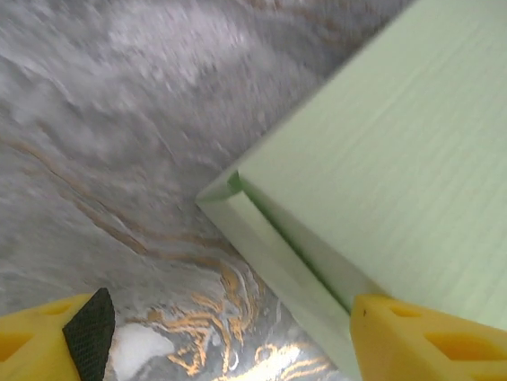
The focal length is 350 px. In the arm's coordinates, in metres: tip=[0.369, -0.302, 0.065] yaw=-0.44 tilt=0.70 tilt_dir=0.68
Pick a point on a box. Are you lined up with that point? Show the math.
Box: at (381, 145)
Spot straight below the gripper: (189, 292)
Gap right in the image ≈ 0.044 m
Gap up in the image ≈ 0.046 m
Image right, in the arm's axes = (cos(yaw), sin(yaw)) = (cos(-0.44), sin(-0.44)) = (0.905, -0.426)
Image up, in the arm's axes = (-sin(yaw), cos(yaw)) = (0.426, 0.905)
Move = gap right × image right + gap up × image up = 0.044 × (0.905, -0.426) + 0.046 × (0.426, 0.905) = (0.059, 0.023) m
Target = tip + move = (0.369, -0.302) + (0.059, 0.023) = (0.428, -0.279) m
Distance to move = √(0.059² + 0.023²) = 0.063 m
Lined up (within 0.02 m)? 0.063 ≥ 0.02, so no
